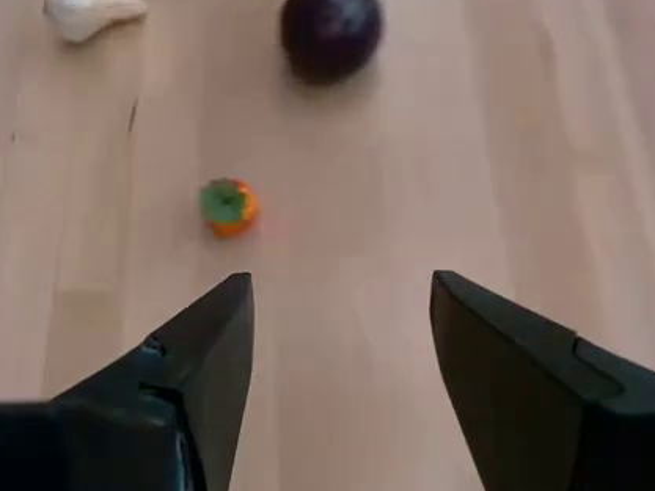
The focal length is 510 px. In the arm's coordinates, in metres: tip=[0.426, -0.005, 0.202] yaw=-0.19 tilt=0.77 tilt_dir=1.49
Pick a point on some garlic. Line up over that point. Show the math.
Garlic: at (85, 7)
Spot straight below the gripper: (340, 382)
Gap right in the image ≈ -0.171 m
Gap up in the image ≈ 0.254 m
Image right, in the arm's axes = (cos(yaw), sin(yaw)) = (cos(-0.19), sin(-0.19)) = (0.982, -0.189)
Image up, in the arm's axes = (-sin(yaw), cos(yaw)) = (0.189, 0.982)
Move = gap right × image right + gap up × image up = -0.171 × (0.982, -0.189) + 0.254 × (0.189, 0.982) = (-0.120, 0.282) m
Goal = tip + move = (0.426, -0.005) + (-0.120, 0.282) = (0.306, 0.277) m
Distance to move = √((-0.120)² + 0.282²) = 0.306 m
Lined up before moving (within 0.02 m)? 0.306 ≥ 0.02, so no
